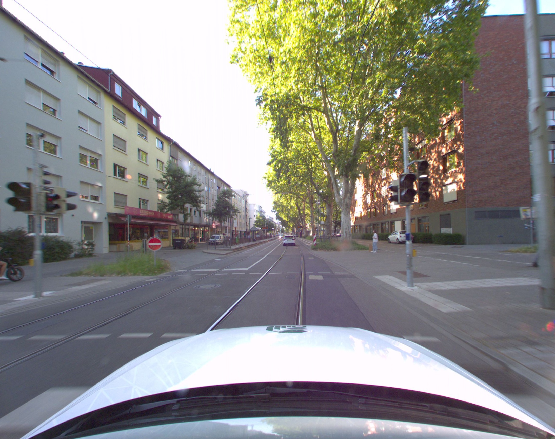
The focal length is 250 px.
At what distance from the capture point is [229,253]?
20166 mm

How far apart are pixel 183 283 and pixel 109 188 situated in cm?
2070

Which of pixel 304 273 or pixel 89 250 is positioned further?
pixel 89 250

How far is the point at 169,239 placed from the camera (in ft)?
113

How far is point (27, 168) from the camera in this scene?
53.5 ft

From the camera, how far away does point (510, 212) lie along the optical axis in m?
21.9

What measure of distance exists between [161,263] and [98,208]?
14.2 m

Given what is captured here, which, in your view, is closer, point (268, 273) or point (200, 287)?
point (200, 287)

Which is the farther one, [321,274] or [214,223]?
[214,223]

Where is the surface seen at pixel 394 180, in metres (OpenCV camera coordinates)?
(3.45, -1.13, 7.23)

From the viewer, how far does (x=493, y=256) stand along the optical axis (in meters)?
12.5

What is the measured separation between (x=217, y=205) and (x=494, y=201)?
39.6m

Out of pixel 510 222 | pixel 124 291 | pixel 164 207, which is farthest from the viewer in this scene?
pixel 164 207

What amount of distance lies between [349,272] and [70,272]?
476 inches

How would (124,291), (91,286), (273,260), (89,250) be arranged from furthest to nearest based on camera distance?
(89,250) → (273,260) → (91,286) → (124,291)

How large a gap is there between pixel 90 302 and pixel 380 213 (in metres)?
43.4

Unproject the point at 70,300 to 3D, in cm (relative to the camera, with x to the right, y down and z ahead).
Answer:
(-541, 209, 644)

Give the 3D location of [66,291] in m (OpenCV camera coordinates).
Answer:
(-6.38, 2.17, 7.49)

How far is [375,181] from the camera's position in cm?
4488

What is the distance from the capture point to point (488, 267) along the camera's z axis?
8.94m

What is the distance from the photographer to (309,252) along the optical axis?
2004 centimetres

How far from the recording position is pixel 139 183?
94.0ft

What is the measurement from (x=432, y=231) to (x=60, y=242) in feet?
106
